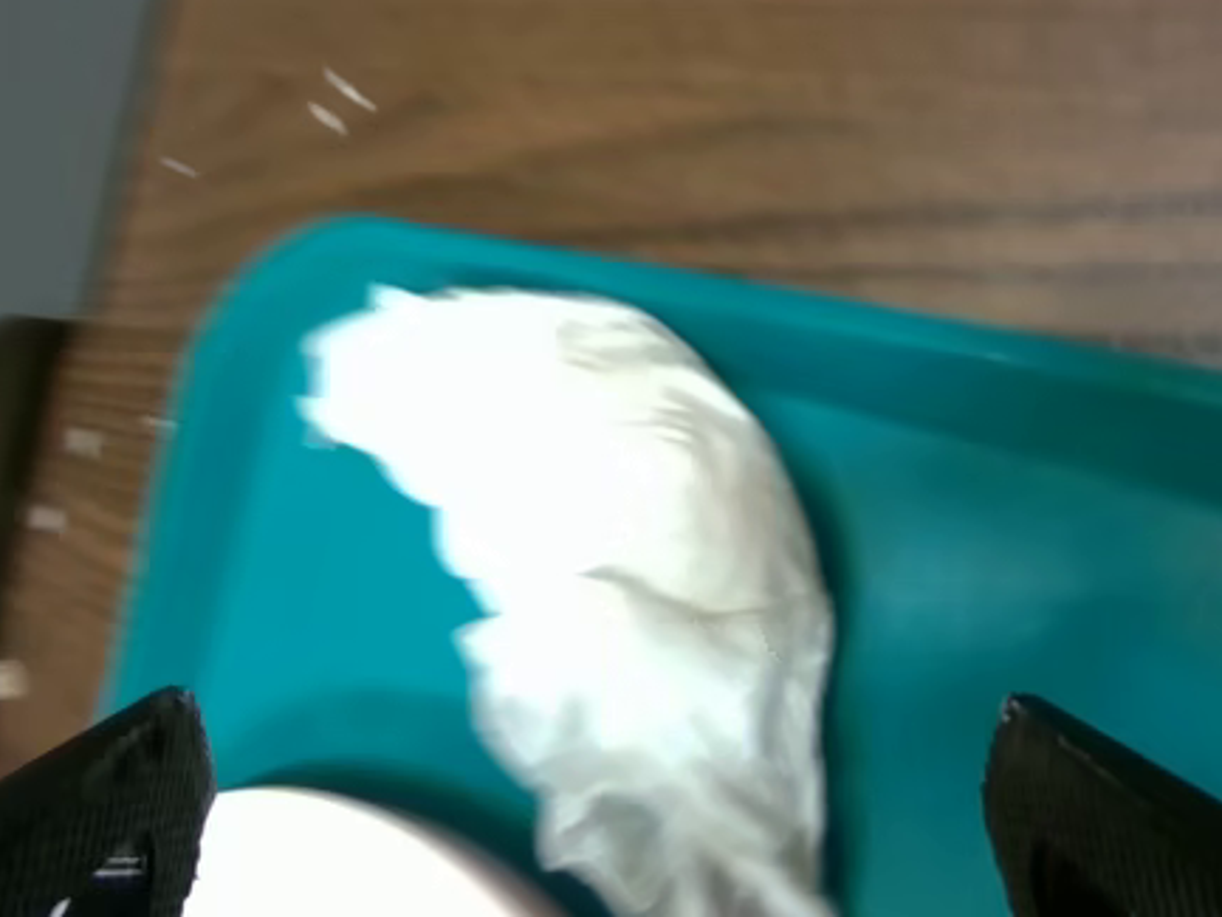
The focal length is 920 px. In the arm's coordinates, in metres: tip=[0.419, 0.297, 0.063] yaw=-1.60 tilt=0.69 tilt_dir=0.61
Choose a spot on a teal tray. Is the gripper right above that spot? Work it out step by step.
Teal tray: pixel (1169, 545)
Where the gripper would land: (726, 673)
Offset right in the image ≈ 0.058 m
Offset up in the image ≈ 0.019 m
Image right, in the arm's axes = (cos(yaw), sin(yaw)) = (cos(-1.60), sin(-1.60)) = (-0.029, -1.000)
Image up, in the arm's axes = (-sin(yaw), cos(yaw)) = (1.000, -0.029)
Move = offset right × image right + offset up × image up = 0.058 × (-0.029, -1.000) + 0.019 × (1.000, -0.029) = (0.017, -0.059) m
Goal = tip + move = (0.419, 0.297) + (0.017, -0.059) = (0.436, 0.238) m
Length of the move = √(0.017² + (-0.059)²) = 0.061 m
Lined up (within 0.02 m)? 0.061 ≥ 0.02, so no
